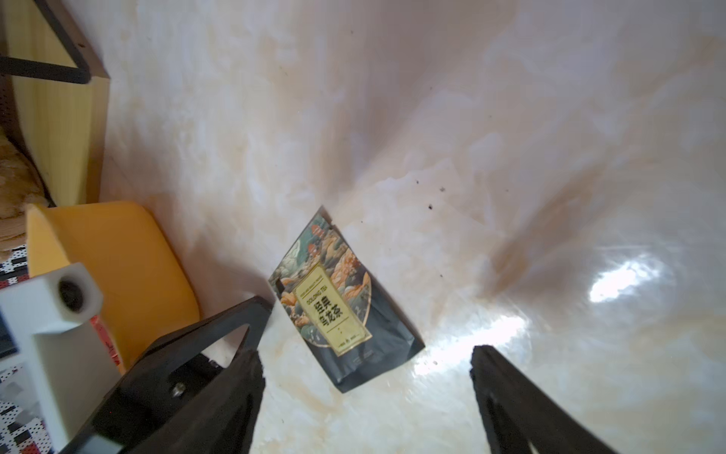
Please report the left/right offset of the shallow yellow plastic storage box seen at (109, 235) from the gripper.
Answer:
Left: 20.7cm
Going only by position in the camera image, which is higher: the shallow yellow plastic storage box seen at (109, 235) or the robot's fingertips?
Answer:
The shallow yellow plastic storage box seen at (109, 235)
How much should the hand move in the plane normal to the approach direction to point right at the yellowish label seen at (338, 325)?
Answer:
Left: 1.7cm and down: 3.8cm
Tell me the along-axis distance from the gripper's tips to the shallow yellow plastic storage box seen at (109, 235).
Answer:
Around 11.5cm
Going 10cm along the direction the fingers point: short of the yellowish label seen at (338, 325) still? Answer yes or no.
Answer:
No
